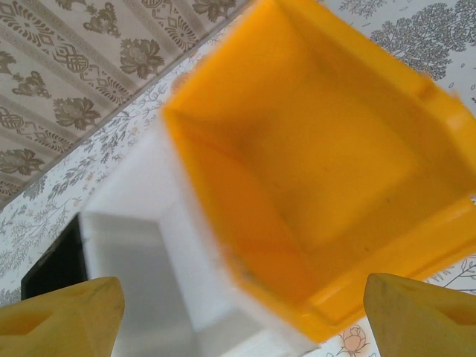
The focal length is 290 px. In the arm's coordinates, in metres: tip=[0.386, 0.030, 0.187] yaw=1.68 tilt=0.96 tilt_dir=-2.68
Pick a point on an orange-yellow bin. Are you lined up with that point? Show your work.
Orange-yellow bin: pixel (329, 159)
Spot straight below the gripper: (335, 301)
Error right in the image: about 0.013 m (measured parallel to the ground, though from here the point appears left of the landing spot)
Error up in the image: about 0.119 m
Image right, in the arm's axes = (cos(yaw), sin(yaw)) = (cos(1.68), sin(1.68)) = (-0.109, 0.994)
Image up, in the arm's axes = (-sin(yaw), cos(yaw)) = (-0.994, -0.109)
Move = error right * image right + error up * image up = 0.013 * (-0.109, 0.994) + 0.119 * (-0.994, -0.109) = (-0.120, 0.000) m
Target = tip + move = (0.386, 0.030) + (-0.120, 0.000) = (0.266, 0.030) m
Length of the move = sqrt((-0.120)^2 + 0.000^2) = 0.120 m
Lined up (within 0.02 m)? 0.120 >= 0.02, so no
